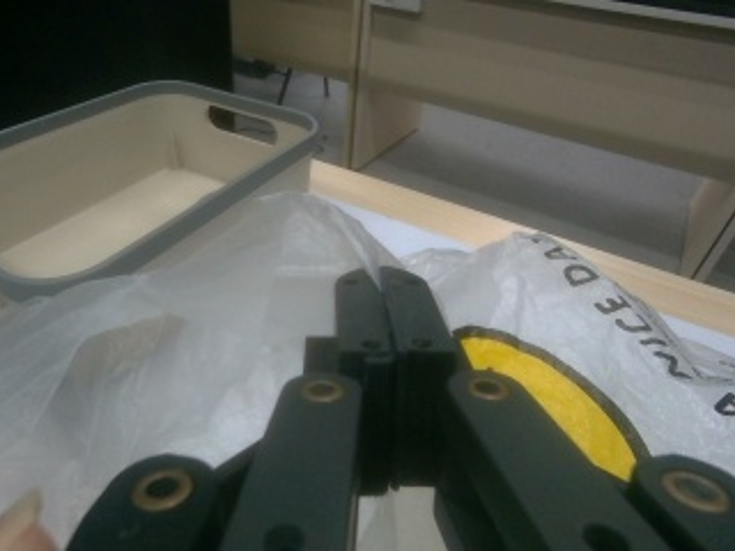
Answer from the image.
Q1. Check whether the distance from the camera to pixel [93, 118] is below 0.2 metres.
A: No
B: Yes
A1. A

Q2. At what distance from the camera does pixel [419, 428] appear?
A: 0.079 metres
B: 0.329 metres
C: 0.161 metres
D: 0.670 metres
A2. A

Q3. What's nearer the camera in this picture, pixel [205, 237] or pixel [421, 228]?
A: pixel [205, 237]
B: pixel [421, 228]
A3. A

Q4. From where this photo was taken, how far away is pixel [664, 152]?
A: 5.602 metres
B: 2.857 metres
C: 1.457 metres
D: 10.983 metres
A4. C

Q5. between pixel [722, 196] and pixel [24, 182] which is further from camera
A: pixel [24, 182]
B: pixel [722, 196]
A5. B

